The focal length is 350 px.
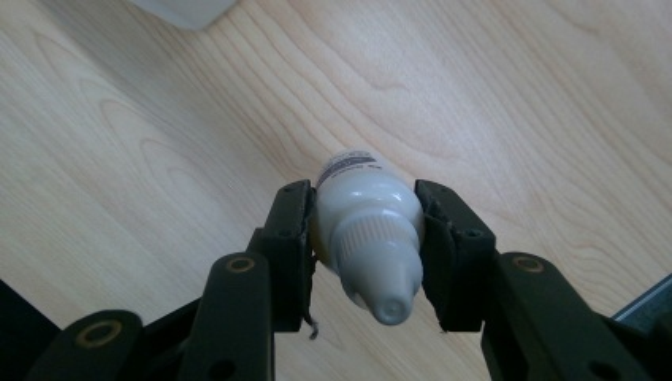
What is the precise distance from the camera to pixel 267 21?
18.1cm

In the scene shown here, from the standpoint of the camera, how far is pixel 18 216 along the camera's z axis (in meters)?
0.20

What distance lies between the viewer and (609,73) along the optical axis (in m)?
0.19

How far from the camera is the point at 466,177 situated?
0.20 meters

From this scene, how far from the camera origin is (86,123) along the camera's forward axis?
19.1 cm

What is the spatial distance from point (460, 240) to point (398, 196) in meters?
0.02

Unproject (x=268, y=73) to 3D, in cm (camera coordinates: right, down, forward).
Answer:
(-3.6, -6.3, 18.6)

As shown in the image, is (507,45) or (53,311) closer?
(507,45)

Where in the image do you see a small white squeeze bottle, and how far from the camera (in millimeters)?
(368, 230), 80 millimeters

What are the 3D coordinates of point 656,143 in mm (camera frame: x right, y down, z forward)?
(183, -26, 195)

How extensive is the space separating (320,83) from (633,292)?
9.02 inches

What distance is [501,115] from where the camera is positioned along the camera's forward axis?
19.1 centimetres

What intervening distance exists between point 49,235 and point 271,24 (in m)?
0.18

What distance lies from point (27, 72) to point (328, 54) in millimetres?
163

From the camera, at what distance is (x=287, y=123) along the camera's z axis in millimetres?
191

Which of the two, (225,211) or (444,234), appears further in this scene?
(225,211)

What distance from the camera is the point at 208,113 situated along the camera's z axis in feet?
0.62

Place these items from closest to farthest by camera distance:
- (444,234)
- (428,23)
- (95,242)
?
(444,234) < (428,23) < (95,242)
